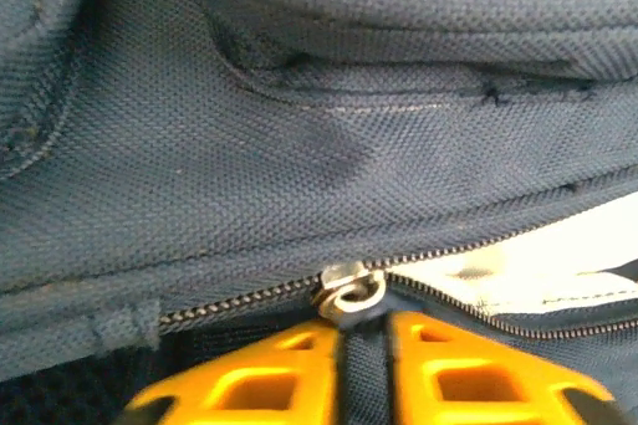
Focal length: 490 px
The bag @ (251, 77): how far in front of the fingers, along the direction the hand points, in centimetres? Roughly 1.4 cm ahead of the tips.
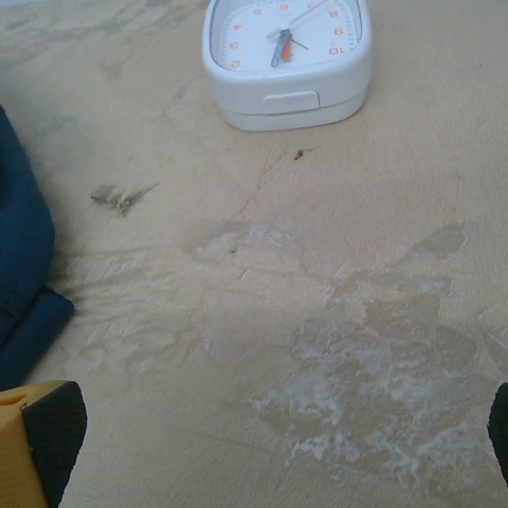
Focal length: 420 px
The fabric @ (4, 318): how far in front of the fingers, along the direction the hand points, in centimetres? Roughly 6.7 cm ahead of the tips.
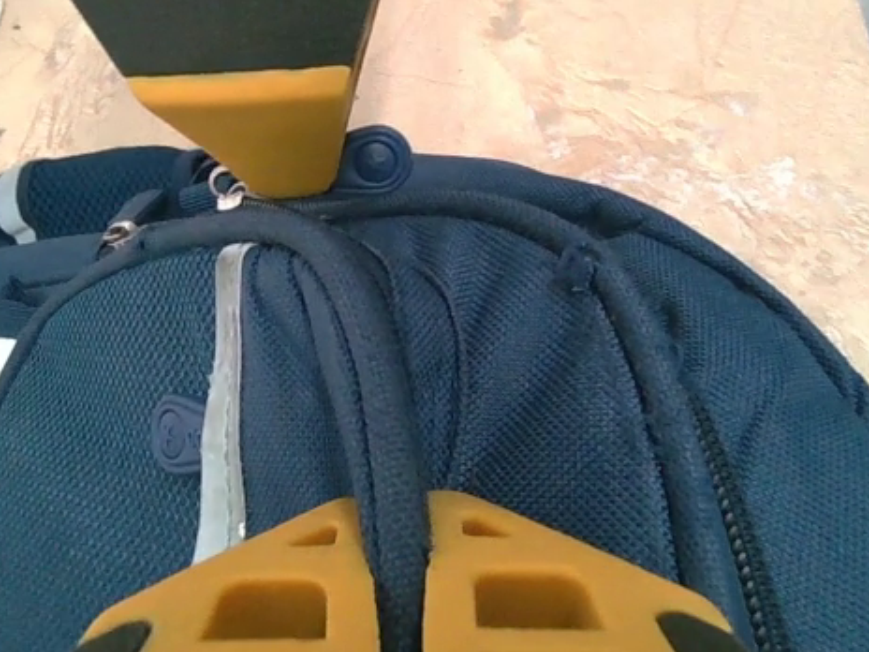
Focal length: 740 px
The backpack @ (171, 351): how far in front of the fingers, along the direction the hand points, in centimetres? Roughly 2.9 cm ahead of the tips.
